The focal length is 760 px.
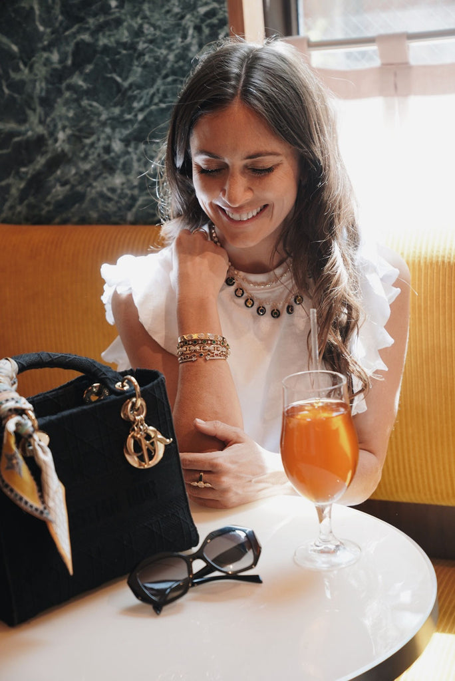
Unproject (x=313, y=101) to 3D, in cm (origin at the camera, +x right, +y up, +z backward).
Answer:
(17, 48, -152)

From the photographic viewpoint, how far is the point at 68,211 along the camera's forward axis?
239 cm

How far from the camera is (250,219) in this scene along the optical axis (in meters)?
1.50

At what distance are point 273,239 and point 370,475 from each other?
0.55 m

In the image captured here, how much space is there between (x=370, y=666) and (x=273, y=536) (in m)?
0.29

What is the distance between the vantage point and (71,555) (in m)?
0.87

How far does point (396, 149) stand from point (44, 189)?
42.8 inches

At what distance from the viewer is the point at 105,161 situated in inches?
91.0

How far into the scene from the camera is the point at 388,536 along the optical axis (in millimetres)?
989

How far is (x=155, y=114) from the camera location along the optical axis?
88.0 inches

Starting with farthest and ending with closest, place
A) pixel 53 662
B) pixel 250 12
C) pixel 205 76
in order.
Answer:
pixel 250 12 → pixel 205 76 → pixel 53 662

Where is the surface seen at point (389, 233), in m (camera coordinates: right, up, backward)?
(0.40, 0.26, -1.87)

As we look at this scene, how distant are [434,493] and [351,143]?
1041 millimetres

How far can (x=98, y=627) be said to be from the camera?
830mm

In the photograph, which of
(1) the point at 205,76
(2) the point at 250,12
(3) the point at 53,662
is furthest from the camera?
(2) the point at 250,12

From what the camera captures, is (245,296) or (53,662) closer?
(53,662)

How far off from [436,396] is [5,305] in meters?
1.24

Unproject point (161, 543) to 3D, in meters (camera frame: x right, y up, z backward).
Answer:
(-0.08, -0.25, -0.94)

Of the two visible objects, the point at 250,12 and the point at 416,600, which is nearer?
the point at 416,600

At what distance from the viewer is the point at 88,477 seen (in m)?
0.87

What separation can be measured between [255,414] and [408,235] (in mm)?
588

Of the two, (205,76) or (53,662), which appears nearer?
(53,662)

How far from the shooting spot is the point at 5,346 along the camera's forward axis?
2.22 meters
